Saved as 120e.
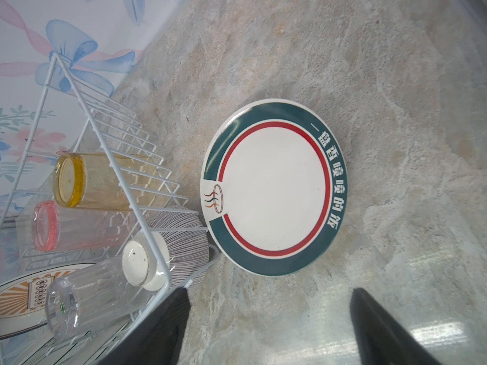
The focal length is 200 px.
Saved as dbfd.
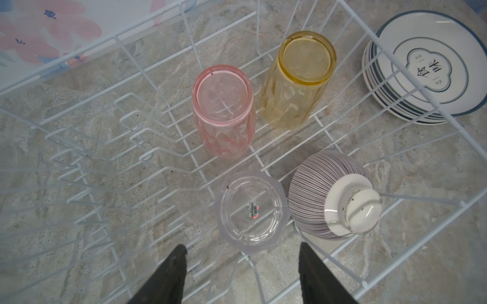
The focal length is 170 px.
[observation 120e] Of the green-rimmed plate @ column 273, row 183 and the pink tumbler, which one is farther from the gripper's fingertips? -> the pink tumbler
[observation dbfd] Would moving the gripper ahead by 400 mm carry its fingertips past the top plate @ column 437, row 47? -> yes
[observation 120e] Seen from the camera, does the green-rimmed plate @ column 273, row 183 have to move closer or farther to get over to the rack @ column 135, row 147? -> farther
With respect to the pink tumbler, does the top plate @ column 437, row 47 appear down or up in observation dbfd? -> up
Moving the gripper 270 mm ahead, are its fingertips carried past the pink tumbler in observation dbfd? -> yes
